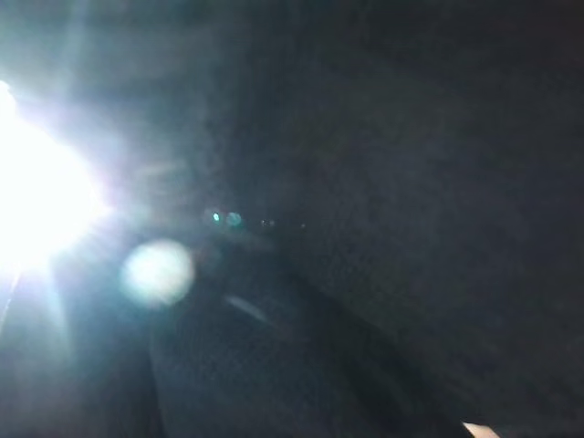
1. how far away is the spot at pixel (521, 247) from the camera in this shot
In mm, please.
Approximately 80 mm.
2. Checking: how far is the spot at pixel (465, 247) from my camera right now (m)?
Close to 0.082 m.
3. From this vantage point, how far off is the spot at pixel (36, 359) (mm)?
Looks like 61 mm.
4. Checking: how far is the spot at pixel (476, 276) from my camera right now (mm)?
About 83 mm.
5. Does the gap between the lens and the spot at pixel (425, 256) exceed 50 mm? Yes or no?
Yes.
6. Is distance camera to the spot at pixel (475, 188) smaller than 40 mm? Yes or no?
No.
